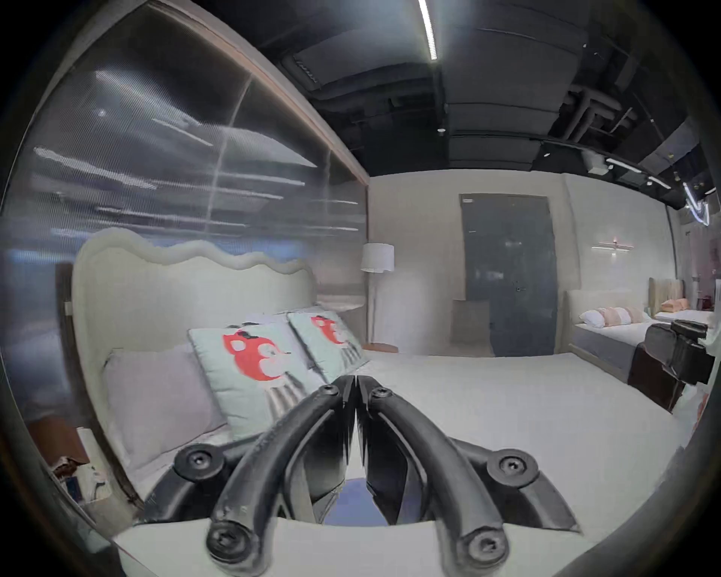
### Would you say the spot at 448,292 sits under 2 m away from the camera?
No.

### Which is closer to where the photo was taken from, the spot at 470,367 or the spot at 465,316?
The spot at 470,367.

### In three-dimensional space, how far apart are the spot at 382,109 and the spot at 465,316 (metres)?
3.23 m.

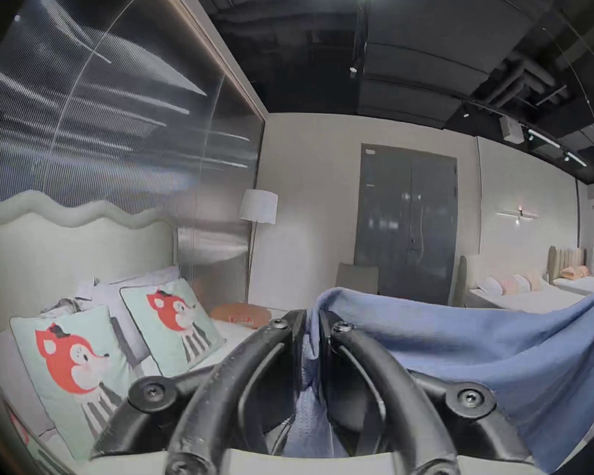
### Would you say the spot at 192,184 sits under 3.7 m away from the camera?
Yes.

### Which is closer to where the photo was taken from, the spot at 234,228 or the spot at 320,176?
The spot at 234,228.

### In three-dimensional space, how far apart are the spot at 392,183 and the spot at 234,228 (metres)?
2.06 m.

